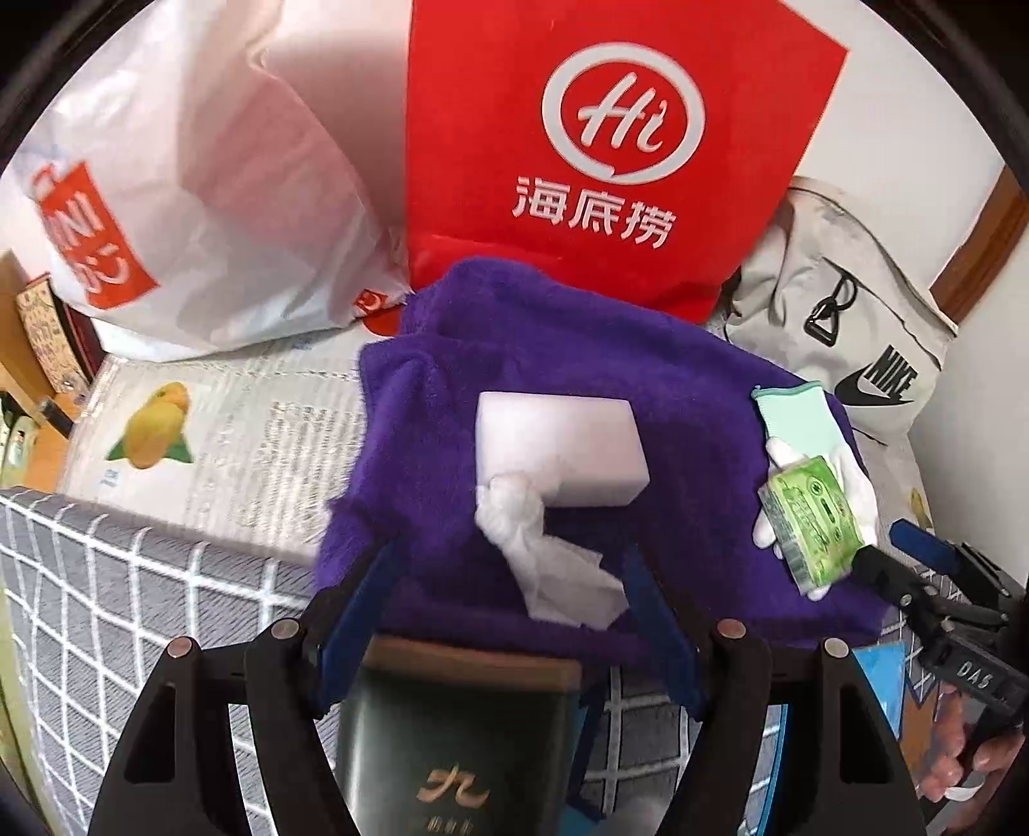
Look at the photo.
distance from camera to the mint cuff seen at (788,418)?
23.6 centimetres
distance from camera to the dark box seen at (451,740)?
9.6 centimetres
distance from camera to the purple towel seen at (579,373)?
24.3 centimetres
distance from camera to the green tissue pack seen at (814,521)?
17.9 centimetres
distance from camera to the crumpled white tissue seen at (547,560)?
15.9 centimetres
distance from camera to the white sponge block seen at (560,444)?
17.9 centimetres
